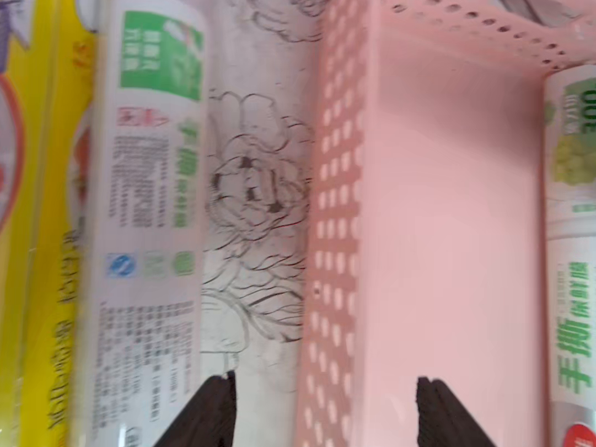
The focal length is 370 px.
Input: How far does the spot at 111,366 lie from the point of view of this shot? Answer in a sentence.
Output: Seen from the camera, the spot at 111,366 lies at a depth of 0.150 metres.
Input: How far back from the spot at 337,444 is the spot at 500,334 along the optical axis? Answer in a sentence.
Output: The depth gap between the spot at 337,444 and the farther spot at 500,334 is 0.107 metres.
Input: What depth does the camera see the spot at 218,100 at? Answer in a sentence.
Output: The range from the camera to the spot at 218,100 is 0.207 metres.
